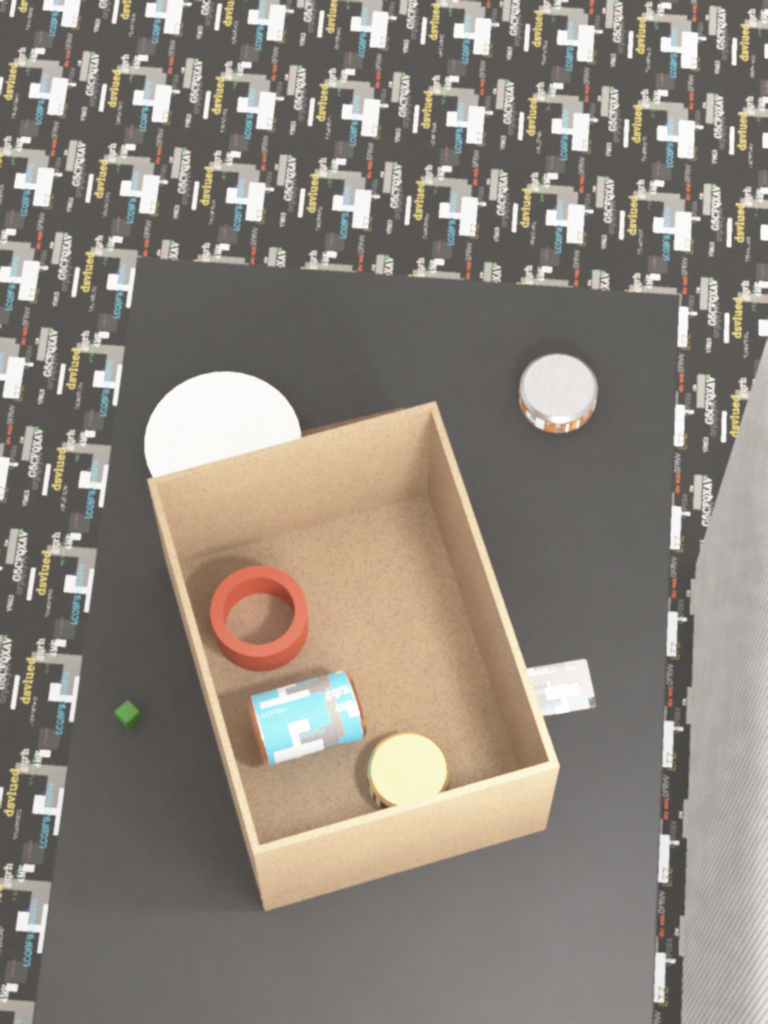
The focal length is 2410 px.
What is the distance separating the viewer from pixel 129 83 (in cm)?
381.5

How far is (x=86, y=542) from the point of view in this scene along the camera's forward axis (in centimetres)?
350.8

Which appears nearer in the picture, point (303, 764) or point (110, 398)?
point (303, 764)

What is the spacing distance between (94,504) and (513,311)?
1012 mm

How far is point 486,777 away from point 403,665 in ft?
0.492

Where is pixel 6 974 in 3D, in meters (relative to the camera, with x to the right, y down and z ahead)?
(-0.510, 0.625, 3.262)

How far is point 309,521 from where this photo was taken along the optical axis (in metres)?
2.602

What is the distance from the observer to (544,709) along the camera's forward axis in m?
2.538

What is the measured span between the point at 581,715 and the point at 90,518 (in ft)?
3.911

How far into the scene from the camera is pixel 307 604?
258.2 centimetres

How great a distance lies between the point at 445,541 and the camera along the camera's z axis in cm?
259.0

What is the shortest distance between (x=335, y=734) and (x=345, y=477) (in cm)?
27.0

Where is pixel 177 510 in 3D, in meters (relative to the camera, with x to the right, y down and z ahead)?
(-0.212, -0.002, 2.475)

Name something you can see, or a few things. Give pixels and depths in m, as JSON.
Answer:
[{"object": "cube", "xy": [128, 714], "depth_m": 2.517}]

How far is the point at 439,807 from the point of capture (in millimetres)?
2292

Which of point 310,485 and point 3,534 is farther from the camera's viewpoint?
point 3,534

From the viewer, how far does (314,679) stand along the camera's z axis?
2.488m

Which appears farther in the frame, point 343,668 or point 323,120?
point 323,120
